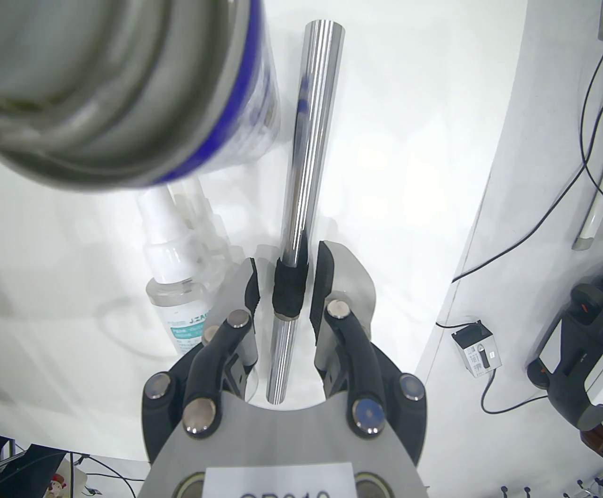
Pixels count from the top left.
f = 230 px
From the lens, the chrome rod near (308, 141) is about ten centimetres away.
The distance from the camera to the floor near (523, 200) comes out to sixty-seven centimetres.
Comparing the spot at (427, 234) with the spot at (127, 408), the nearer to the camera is the spot at (427, 234).
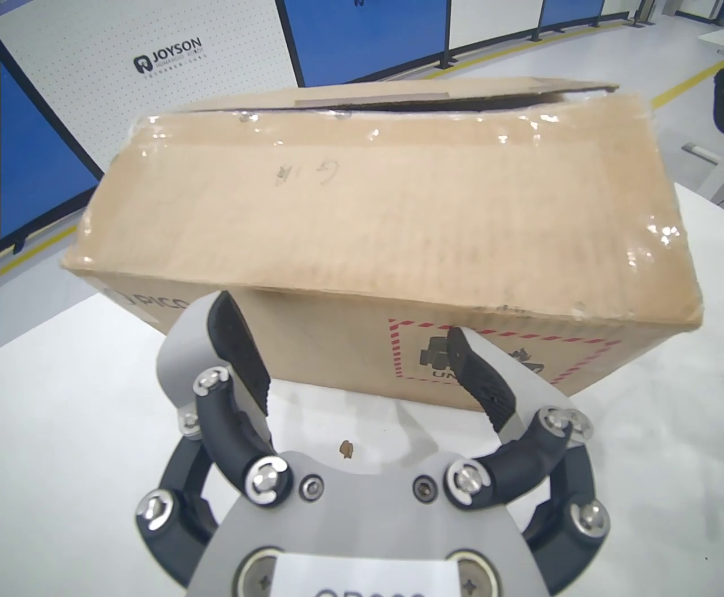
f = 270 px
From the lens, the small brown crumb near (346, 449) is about twenty-three centimetres away.
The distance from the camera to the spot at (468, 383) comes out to ten centimetres.
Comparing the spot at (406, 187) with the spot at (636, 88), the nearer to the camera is the spot at (406, 187).
